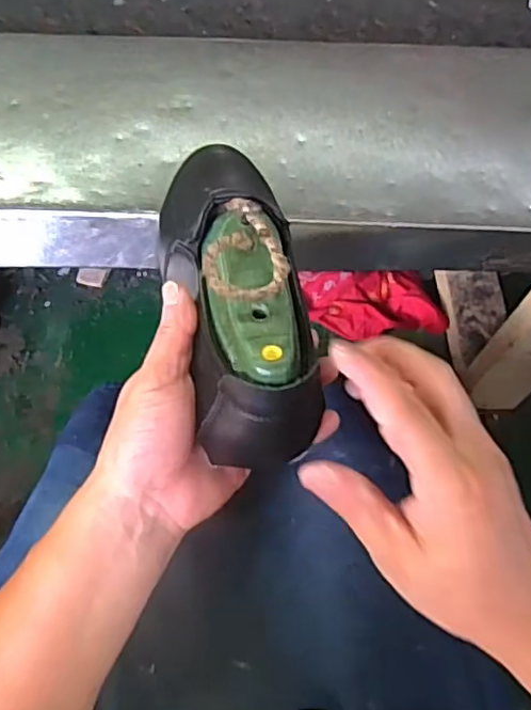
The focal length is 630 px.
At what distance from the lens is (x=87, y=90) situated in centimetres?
53.9

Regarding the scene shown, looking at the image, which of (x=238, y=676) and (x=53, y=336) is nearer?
(x=238, y=676)

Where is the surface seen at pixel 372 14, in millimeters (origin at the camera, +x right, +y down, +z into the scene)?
(120, -378, 668)

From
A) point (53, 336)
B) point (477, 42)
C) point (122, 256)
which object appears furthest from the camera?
point (53, 336)

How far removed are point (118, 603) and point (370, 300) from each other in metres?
0.96

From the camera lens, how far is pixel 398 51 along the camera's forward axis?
58.5 cm

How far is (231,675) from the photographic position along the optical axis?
0.56 m

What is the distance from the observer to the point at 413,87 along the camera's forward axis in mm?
564

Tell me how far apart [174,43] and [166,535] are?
453mm

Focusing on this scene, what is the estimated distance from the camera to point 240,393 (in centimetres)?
31.3

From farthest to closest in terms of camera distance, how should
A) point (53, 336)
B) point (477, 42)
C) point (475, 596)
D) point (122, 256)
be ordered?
1. point (53, 336)
2. point (477, 42)
3. point (122, 256)
4. point (475, 596)

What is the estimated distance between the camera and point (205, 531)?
0.58 m

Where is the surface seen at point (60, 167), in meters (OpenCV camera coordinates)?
(-0.172, -0.157, 0.497)

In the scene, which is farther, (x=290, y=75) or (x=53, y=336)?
(x=53, y=336)

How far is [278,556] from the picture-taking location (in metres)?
0.58

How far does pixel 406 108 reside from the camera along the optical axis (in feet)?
1.81

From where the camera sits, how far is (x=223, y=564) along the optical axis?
58.0 centimetres

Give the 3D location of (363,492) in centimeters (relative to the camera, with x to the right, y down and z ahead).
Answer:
(4.4, 6.2, 30.6)

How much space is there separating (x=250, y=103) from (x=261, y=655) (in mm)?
477

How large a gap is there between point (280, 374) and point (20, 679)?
0.609ft

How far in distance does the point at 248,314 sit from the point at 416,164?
0.921 ft

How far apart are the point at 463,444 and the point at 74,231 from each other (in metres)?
0.33

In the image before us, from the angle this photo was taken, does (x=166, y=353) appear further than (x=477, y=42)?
No
